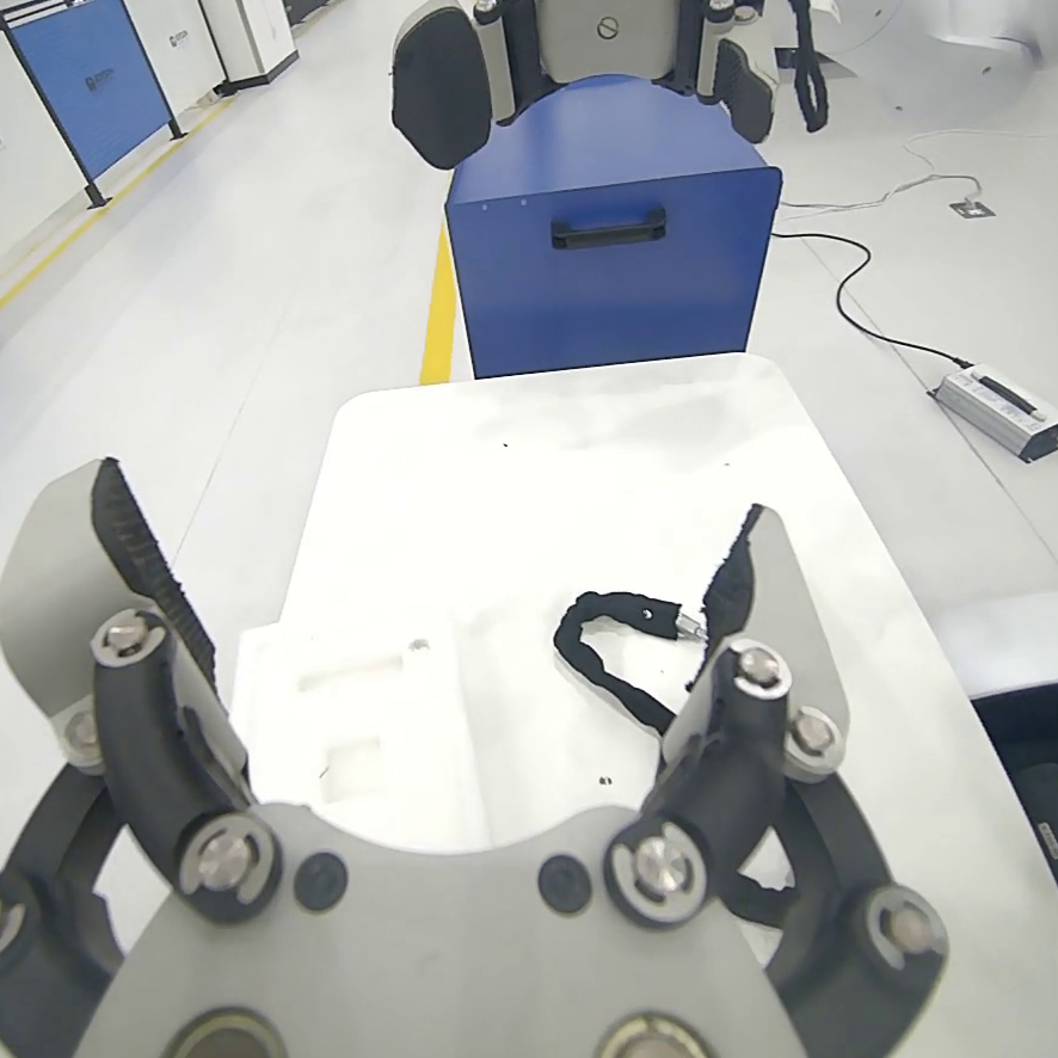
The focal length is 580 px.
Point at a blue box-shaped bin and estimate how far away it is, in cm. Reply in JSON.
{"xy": [611, 222], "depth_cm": 70.9}
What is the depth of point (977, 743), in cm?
40.2
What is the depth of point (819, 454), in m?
0.619
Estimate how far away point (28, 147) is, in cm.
320.8
